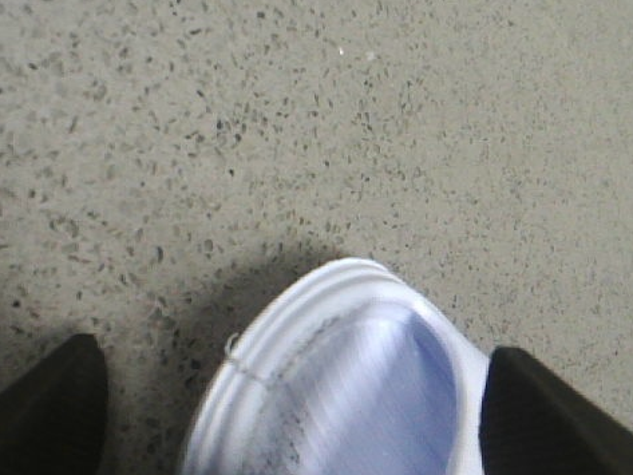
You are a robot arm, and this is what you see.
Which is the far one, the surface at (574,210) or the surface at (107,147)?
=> the surface at (574,210)
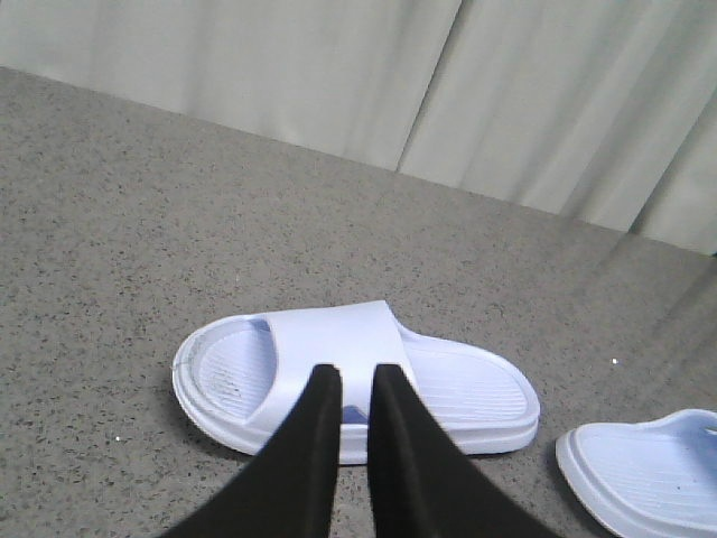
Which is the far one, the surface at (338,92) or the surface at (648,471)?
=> the surface at (338,92)
